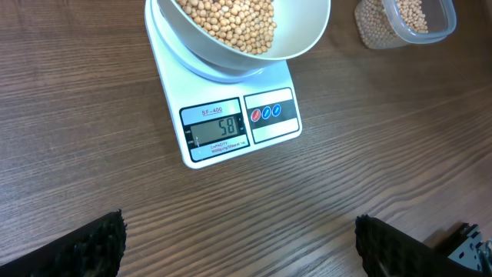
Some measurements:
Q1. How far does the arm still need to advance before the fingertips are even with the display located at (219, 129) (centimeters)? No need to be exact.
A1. 17 centimeters

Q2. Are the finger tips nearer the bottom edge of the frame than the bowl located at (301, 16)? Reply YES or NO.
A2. YES

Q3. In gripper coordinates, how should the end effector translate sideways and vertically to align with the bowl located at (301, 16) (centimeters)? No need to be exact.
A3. right 6 centimeters, then up 7 centimeters

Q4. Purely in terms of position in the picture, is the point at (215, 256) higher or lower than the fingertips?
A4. lower

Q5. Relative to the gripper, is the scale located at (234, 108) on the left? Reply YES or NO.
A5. YES

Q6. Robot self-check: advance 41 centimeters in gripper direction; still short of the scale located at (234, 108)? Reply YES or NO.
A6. NO

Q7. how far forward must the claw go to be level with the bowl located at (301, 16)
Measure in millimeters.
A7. 218 millimeters

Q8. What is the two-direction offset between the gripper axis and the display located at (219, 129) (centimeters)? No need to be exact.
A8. left 3 centimeters, then down 3 centimeters

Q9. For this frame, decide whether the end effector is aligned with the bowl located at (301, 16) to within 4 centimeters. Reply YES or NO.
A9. NO

